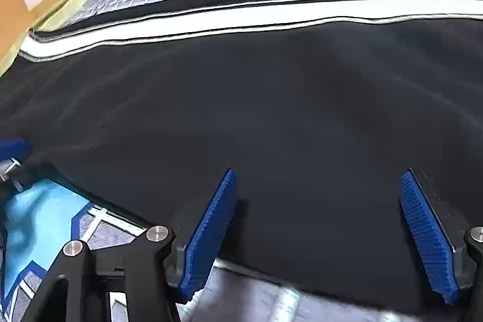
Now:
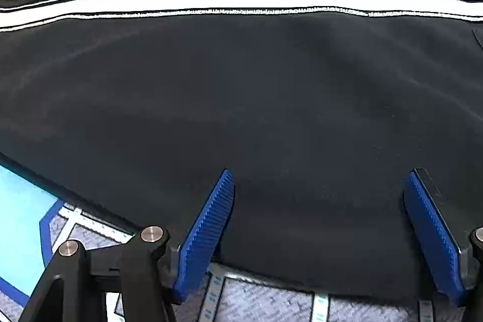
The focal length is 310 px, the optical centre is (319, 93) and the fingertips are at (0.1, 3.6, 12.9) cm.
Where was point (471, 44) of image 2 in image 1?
[478, 43]
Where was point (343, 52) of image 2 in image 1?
[347, 61]
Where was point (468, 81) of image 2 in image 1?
[470, 83]
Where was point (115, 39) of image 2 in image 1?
[144, 62]
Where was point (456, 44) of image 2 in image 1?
[462, 45]
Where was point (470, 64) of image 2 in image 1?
[474, 64]
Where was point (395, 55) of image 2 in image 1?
[397, 60]
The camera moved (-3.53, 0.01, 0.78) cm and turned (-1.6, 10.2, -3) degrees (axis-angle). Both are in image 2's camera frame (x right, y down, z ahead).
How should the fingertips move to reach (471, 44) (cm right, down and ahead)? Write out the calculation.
In image 1: (478, 43)
Lens distortion: significant, but it mostly cancels in the depth
Without the rotation = (478, 43) rotated by (1.6, -10.2, 3) degrees = (416, 44)
Parallax in x = 416 - 471 = -55 px
Pixels from centre = 416 - 319 = 97 px
Depth = (focal length * move right - pixels from centre * move ahead) / parallax = (310 * (-3.53) - 97 * 0.78) / (-55) = (-1094.3 - 75.66) / (-55) = -1169.96 / (-55) = 21.3 cm
Right of the camera: about 11.6 cm
Down from the camera: about -3.7 cm
From the fingertips = (right, down, depth) - fingertips = (11.6, -3.7, 21.3) - (0.1, 3.6, 12.9) = (11.5, -7.3, 8.4) cm
Between the fingers? no
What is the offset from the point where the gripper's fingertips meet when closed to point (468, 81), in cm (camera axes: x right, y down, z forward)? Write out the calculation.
In image 1: (470, 83)
Lens distortion: significant, but it mostly cancels in the depth
Without the rotation = (470, 83) rotated by (1.6, -10.2, 3) degrees = (407, 81)
Parallax in x = 407 - 468 = -61 px
Pixels from centre = 407 - 319 = 88 px
Depth = (focal length * move right - pixels from centre * move ahead) / parallax = (310 * (-3.53) - 88 * 0.78) / (-61) = (-1094.3 - 68.64) / (-61) = -1162.94 / (-61) = 19.1 cm
Right of the camera: about 10.1 cm
Down from the camera: about -0.8 cm
From the fingertips = (right, down, depth) - fingertips = (10.1, -0.8, 19.1) - (0.1, 3.6, 12.9) = (10.0, -4.4, 6.2) cm
Between the fingers? no
